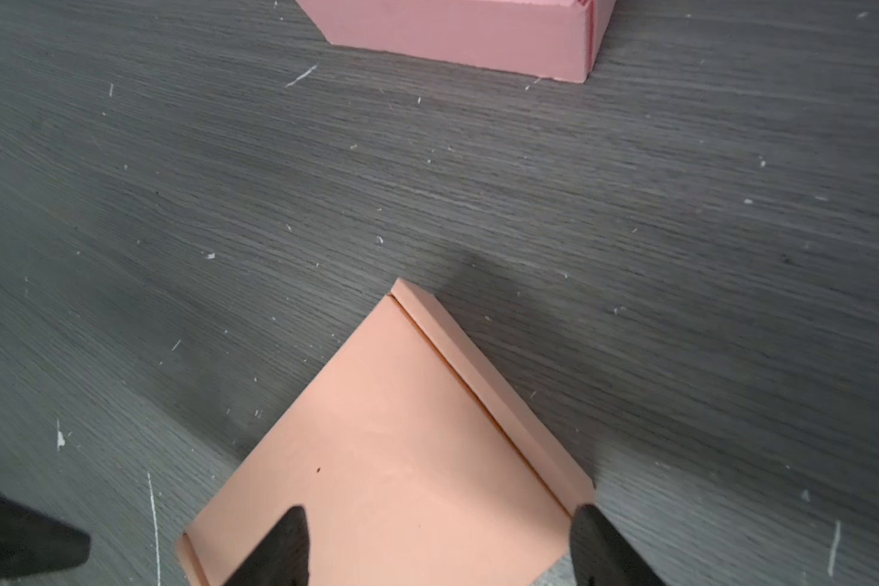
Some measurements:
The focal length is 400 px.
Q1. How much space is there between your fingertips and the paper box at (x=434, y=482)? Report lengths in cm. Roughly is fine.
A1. 5

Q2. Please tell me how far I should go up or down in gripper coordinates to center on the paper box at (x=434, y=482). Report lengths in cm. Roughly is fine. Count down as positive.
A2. 3

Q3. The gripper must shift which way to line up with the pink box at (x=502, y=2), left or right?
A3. right

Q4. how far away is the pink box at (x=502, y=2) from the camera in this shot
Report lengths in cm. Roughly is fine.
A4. 15

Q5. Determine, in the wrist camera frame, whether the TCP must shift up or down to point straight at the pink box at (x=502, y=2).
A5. up

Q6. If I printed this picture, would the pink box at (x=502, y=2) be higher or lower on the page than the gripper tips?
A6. higher

